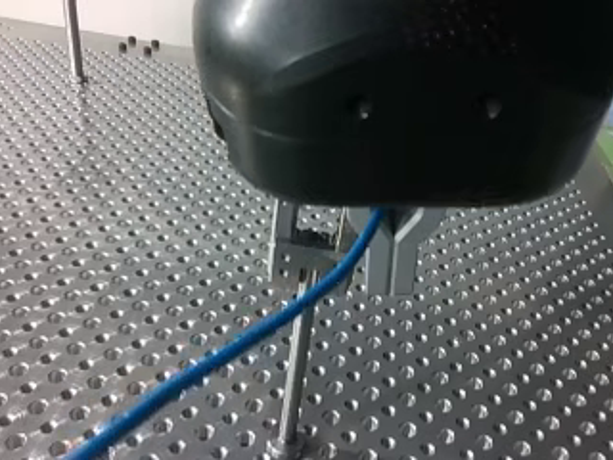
Estimate the camera's range to the clip at x=309, y=252.

208 millimeters

Give me the depth of the spot at pixel x=173, y=138.

544 millimeters

the spot at pixel x=403, y=370 further than 200 millimeters from cam
Reply YES or NO.

YES

What depth does the camera see the spot at pixel x=470, y=217 at?

483 millimeters

